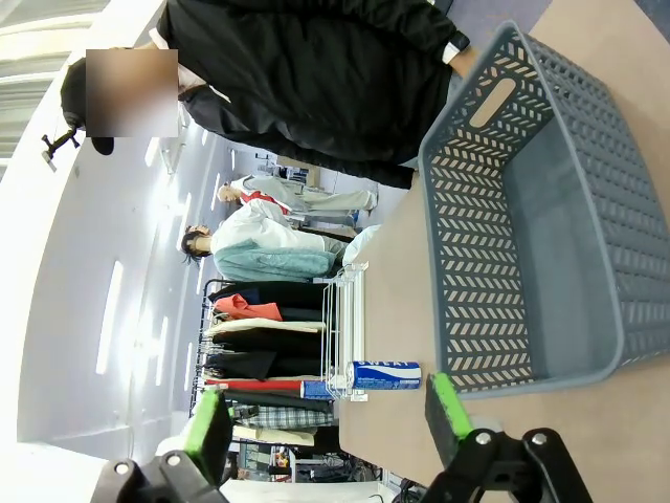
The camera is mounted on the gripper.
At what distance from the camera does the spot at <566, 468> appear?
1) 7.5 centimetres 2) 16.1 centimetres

1

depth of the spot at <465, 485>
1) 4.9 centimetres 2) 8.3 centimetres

2

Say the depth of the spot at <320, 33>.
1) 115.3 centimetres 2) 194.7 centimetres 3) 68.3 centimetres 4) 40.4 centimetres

3

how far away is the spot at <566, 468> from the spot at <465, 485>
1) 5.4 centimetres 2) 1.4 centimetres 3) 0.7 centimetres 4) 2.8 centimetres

4

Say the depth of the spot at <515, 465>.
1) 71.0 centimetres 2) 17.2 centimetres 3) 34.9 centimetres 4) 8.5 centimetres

4

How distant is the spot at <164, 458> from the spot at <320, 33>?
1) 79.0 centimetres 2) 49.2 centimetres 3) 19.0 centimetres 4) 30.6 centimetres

1

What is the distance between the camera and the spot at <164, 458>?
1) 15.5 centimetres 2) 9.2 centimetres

2

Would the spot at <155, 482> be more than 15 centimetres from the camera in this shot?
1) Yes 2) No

2

